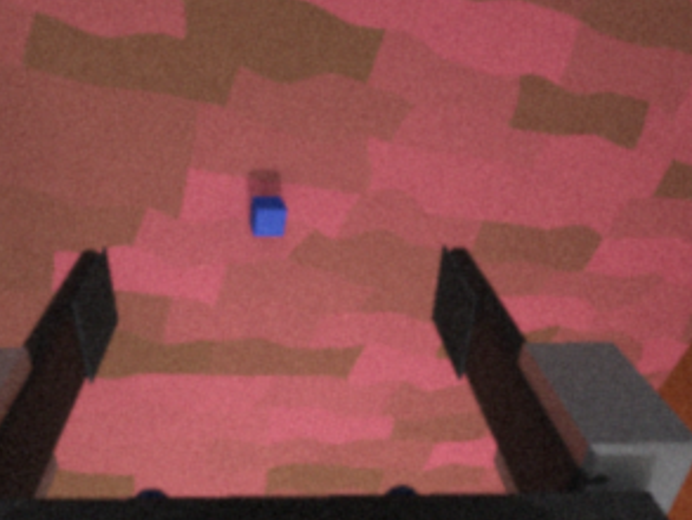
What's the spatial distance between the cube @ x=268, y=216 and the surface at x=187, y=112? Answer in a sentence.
The distance separating the cube @ x=268, y=216 and the surface at x=187, y=112 is roughly 87 millimetres.
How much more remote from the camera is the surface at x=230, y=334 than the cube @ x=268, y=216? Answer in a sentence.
Relative to the camera, the surface at x=230, y=334 is deeper than the cube @ x=268, y=216 by 72 millimetres.
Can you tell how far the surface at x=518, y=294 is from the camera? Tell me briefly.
The surface at x=518, y=294 is at a depth of 501 millimetres.
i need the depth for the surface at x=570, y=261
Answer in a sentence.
In camera coordinates, the surface at x=570, y=261 has a depth of 500 millimetres.
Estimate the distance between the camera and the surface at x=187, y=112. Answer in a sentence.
The camera's distance to the surface at x=187, y=112 comes out to 310 millimetres.
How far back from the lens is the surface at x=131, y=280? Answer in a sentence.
From the viewpoint of this photo, the surface at x=131, y=280 is 361 millimetres away.
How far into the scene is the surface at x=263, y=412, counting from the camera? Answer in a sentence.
The camera is separated from the surface at x=263, y=412 by 477 millimetres.
